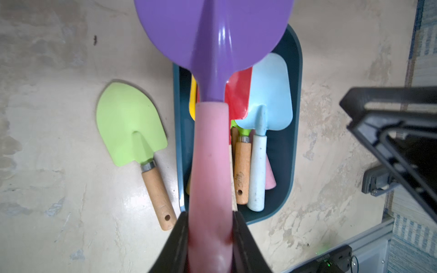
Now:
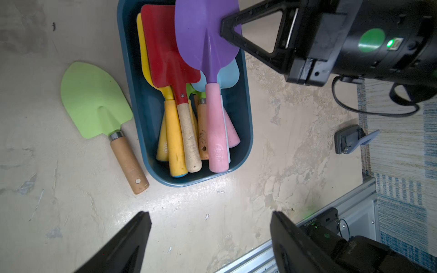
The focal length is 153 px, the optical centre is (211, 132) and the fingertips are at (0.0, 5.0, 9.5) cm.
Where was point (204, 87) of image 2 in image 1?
[250, 125]
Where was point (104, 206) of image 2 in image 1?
[127, 232]
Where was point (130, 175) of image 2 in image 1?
[160, 211]
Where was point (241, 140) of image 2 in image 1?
[277, 183]
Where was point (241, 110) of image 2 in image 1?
[282, 150]
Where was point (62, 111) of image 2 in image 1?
[96, 134]
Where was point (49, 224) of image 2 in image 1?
[74, 246]
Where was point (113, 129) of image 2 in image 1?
[146, 157]
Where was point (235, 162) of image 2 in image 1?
[269, 208]
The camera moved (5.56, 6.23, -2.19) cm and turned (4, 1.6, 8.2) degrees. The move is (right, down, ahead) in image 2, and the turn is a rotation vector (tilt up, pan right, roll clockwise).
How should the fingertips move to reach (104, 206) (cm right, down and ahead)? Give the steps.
Same point in image 1: (127, 232)
Lens distortion: small
Without the rotation = (127, 232) rotated by (-4, -1.6, -8.2) degrees = (134, 262)
Parallax in y = 262 - 206 = 56 px
Pixels from centre = 262 - 132 = 130 px
Depth = (focal length * move down - pixels from centre * move ahead) / parallax = (153 * 6.23 - 130 * (-2.19)) / 56 = (953.19 - (-284.7)) / 56 = 1237.89 / 56 = 22.1 cm
Right of the camera ~ -15.4 cm
Down from the camera ~ 10.1 cm
Offset = (right, down, depth) - fingertips = (-15.4, 10.1, 22.1) - (0.0, 5.0, 9.5) = (-15.4, 5.1, 12.6) cm
Would closing now pinch that exact spot? no
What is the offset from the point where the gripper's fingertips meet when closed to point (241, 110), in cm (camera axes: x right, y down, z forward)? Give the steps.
Same point in image 1: (282, 150)
Lens distortion: small
Without the rotation = (282, 150) rotated by (-4, -1.6, -8.2) degrees = (280, 151)
Parallax in y = 151 - 110 = 41 px
Pixels from centre = 151 - 132 = 19 px
Depth = (focal length * move down - pixels from centre * move ahead) / parallax = (153 * 6.23 - 19 * (-2.19)) / 41 = (953.19 - (-41.61)) / 41 = 994.8 / 41 = 24.3 cm
Right of the camera ~ 4.8 cm
Down from the camera ~ -3.3 cm
Offset = (right, down, depth) - fingertips = (4.8, -3.3, 24.3) - (0.0, 5.0, 9.5) = (4.8, -8.3, 14.8) cm
Would closing now pinch that exact spot? no
